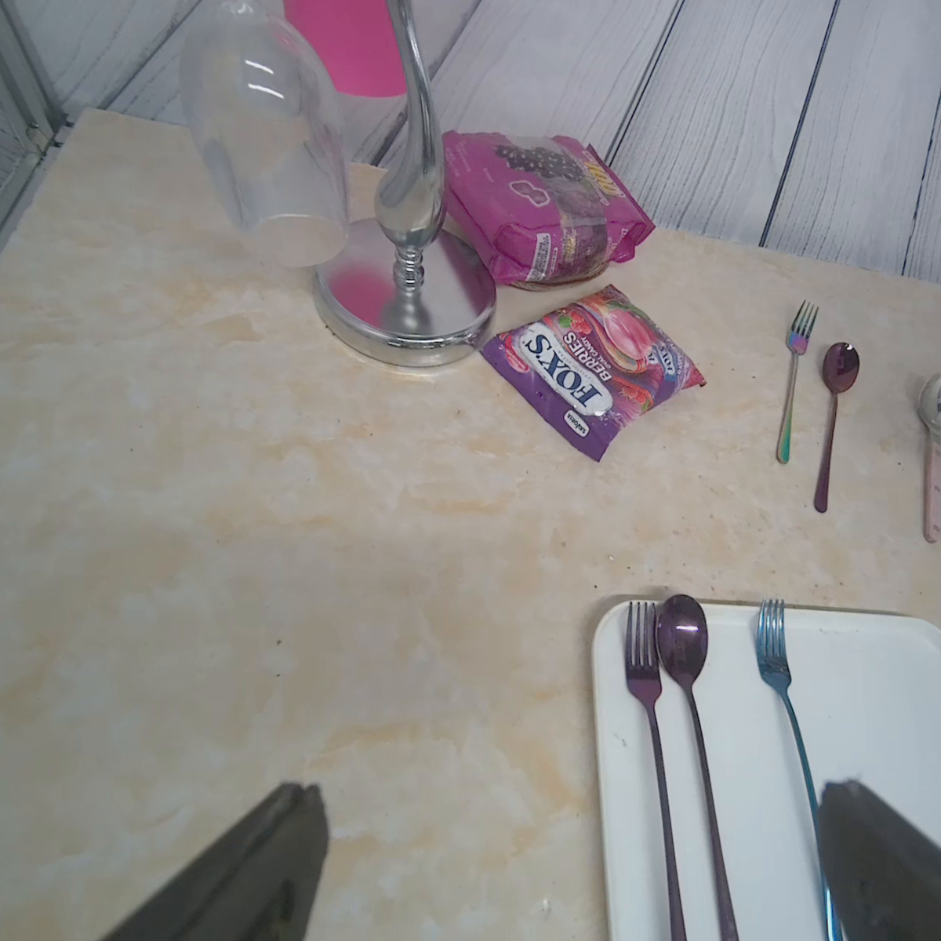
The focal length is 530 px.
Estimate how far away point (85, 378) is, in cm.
33.5
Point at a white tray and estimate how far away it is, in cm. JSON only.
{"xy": [884, 694], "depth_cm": 38.0}
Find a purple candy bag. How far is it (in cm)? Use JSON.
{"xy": [549, 217], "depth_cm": 42.1}
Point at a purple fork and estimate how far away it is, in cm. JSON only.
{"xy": [643, 677], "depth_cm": 32.9}
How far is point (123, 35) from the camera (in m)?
0.44
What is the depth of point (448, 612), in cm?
32.5
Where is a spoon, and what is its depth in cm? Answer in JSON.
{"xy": [680, 619], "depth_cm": 33.9}
